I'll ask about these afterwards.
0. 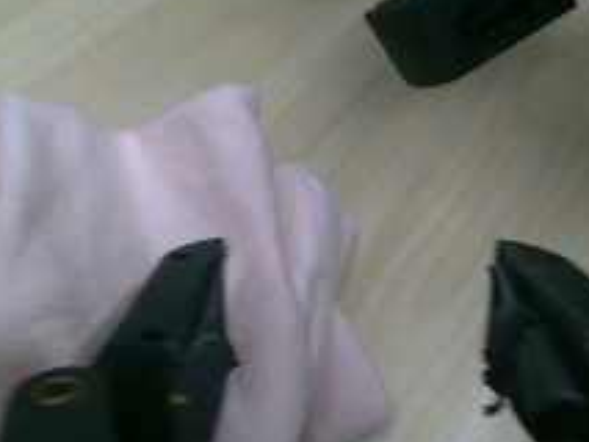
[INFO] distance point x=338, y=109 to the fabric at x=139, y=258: 11.4 cm.
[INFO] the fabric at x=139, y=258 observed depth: 9.4 cm.
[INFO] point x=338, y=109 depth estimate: 19.3 cm.
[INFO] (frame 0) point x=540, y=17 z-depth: 14.9 cm.
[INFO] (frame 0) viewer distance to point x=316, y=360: 12.8 cm.
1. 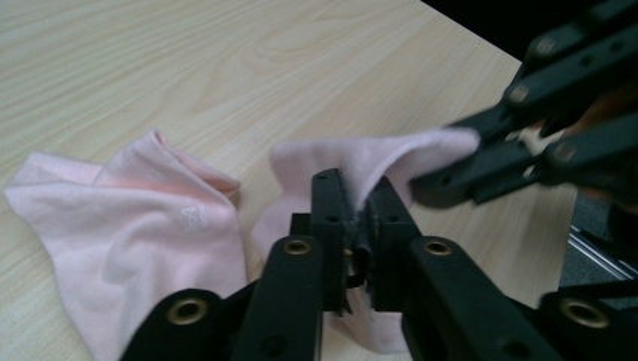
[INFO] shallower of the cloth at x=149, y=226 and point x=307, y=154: Point x=307, y=154.
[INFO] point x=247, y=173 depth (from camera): 19.1 cm.
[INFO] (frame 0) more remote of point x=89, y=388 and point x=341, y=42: Point x=341, y=42.
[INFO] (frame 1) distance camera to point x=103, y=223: 13.7 cm.
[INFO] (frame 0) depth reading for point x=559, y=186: 19.7 cm.
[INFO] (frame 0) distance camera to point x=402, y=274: 16.5 cm.
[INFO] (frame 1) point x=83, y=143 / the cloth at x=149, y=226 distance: 7.7 cm.
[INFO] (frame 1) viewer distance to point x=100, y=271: 13.3 cm.
